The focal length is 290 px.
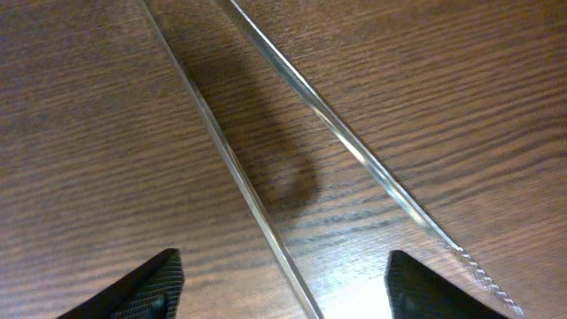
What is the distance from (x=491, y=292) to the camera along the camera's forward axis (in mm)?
141

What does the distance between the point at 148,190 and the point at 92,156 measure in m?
0.03

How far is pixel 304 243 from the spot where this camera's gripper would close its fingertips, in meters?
0.04

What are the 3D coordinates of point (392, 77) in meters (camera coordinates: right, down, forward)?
(0.052, -0.037, 0.133)

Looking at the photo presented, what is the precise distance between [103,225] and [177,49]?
82 millimetres

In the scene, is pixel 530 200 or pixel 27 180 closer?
pixel 27 180

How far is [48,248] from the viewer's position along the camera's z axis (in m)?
0.12

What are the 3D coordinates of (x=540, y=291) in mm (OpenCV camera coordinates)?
(130, 67, 143)

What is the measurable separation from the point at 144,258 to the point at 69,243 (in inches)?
1.25

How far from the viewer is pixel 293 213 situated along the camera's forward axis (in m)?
0.13

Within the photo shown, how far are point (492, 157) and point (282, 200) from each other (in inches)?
4.12

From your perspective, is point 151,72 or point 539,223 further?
point 539,223

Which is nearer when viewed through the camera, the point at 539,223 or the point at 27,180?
the point at 27,180

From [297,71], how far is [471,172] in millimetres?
97

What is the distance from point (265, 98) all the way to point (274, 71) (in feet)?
0.04

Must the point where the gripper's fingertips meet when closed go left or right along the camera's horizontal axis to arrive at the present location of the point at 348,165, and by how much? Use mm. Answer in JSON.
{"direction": "right", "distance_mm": 31}

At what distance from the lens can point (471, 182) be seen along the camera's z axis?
138 millimetres

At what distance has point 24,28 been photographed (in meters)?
0.12

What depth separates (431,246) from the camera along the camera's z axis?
13.7 centimetres

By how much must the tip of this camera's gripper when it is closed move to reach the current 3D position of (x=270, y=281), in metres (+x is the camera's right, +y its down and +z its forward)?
(-0.004, 0.021, 0.035)

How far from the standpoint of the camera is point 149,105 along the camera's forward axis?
122mm

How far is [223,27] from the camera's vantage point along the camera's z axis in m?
0.12

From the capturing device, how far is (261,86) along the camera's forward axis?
0.13 meters

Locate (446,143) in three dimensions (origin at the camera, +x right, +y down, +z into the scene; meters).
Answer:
(0.079, -0.007, 0.136)

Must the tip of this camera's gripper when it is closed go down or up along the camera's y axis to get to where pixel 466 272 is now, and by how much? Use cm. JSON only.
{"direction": "down", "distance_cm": 2.1}
